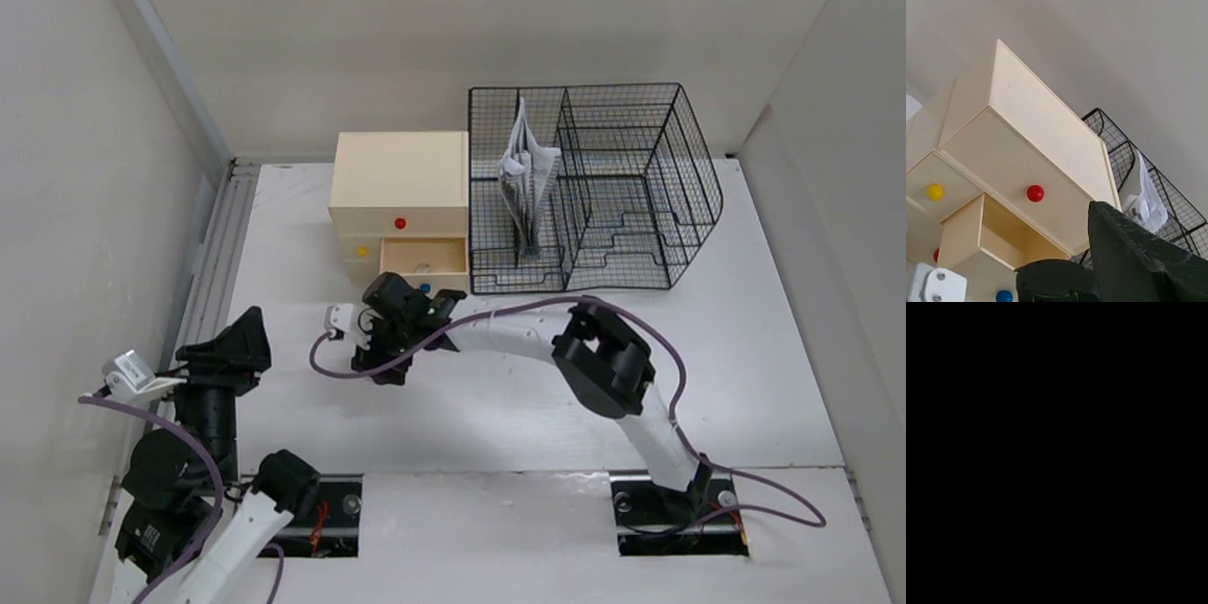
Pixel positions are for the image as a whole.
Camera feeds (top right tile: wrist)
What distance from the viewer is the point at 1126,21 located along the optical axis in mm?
738

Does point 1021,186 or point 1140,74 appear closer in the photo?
point 1021,186

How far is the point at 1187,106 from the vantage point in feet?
2.777

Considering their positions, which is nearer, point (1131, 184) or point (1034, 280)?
point (1034, 280)

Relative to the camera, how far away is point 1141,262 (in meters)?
0.090

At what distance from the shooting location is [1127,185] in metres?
0.672

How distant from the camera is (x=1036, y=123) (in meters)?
0.475

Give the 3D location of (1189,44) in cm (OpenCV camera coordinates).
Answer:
(22.8, -18.5, 77.3)

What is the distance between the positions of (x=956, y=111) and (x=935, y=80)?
340 millimetres

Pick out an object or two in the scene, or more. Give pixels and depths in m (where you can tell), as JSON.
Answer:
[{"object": "yellow knob", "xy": [937, 192], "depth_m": 0.455}, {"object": "blue knob", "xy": [1003, 298]}, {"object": "red knob", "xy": [1036, 194], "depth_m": 0.462}]

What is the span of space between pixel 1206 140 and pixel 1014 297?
22.98 inches

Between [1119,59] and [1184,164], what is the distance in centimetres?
29.1

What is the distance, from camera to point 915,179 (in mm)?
449

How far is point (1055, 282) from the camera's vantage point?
31.5 cm

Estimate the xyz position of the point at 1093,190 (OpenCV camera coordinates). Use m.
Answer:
(0.042, 0.045, 0.498)

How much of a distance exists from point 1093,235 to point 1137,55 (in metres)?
0.679

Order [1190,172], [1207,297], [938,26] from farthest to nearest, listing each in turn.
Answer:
1. [1190,172]
2. [938,26]
3. [1207,297]

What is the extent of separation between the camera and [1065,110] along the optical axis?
0.587 meters
